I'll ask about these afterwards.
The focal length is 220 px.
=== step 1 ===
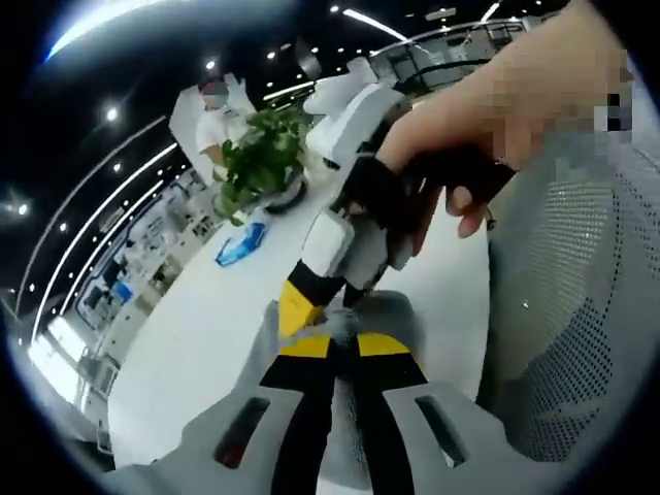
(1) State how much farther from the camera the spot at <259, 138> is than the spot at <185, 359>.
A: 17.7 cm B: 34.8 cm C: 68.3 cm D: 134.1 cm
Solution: A
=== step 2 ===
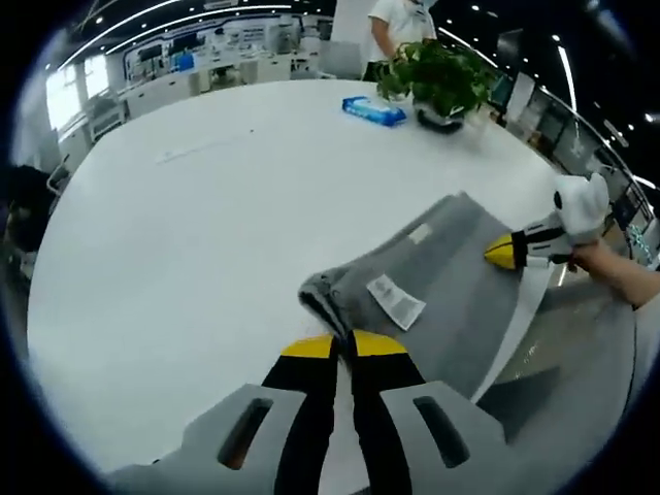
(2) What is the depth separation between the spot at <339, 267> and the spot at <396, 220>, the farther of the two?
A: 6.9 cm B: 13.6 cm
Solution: A
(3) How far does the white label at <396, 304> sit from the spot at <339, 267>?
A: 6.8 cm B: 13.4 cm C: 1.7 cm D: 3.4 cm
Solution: A
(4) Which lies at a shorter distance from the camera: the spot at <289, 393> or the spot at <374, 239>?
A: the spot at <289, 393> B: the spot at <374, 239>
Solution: A
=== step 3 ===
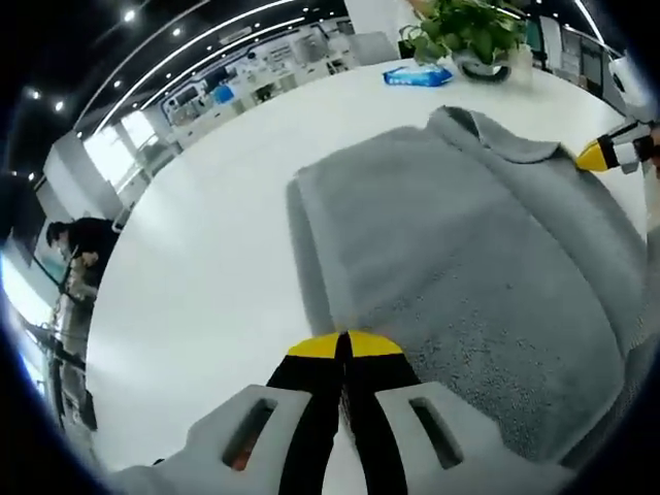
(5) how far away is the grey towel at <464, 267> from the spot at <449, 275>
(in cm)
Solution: 1.2 cm
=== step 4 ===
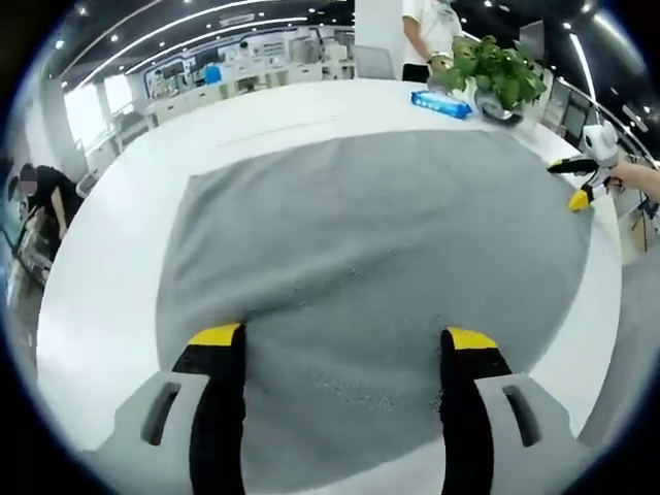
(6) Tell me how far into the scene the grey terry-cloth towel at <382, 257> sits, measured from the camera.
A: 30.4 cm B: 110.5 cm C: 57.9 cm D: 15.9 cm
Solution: D
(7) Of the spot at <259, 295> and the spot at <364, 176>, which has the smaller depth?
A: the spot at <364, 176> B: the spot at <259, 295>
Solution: B
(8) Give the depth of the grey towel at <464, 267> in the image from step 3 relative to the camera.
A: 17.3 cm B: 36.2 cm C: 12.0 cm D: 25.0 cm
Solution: C
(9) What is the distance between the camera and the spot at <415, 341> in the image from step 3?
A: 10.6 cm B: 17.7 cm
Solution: A
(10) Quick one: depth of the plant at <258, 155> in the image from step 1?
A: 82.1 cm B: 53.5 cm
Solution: B
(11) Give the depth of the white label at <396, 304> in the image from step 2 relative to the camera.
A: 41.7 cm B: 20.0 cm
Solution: B
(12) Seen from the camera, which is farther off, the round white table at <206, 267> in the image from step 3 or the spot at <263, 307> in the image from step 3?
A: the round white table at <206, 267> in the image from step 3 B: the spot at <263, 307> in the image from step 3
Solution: A
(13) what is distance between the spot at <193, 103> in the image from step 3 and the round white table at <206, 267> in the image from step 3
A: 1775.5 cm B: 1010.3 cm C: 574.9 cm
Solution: C
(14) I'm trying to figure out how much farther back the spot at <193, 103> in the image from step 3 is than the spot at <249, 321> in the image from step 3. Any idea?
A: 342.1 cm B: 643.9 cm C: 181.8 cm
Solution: A
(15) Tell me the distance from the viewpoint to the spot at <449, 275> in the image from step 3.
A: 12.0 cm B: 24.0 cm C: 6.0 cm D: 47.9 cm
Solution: A
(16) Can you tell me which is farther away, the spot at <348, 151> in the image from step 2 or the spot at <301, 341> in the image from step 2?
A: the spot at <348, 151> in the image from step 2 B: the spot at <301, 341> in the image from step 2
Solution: A
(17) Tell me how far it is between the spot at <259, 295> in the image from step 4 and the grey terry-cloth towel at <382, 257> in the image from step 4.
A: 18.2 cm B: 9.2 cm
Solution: B
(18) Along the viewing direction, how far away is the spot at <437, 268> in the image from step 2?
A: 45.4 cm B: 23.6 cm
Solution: B
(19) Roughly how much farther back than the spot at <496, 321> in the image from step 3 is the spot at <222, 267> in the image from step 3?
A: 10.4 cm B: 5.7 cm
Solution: A
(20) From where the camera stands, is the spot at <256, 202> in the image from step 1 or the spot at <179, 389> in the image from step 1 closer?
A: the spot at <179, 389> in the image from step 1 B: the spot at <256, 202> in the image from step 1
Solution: A
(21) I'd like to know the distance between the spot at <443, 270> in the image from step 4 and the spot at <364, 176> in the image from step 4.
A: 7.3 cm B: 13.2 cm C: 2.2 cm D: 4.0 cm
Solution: B
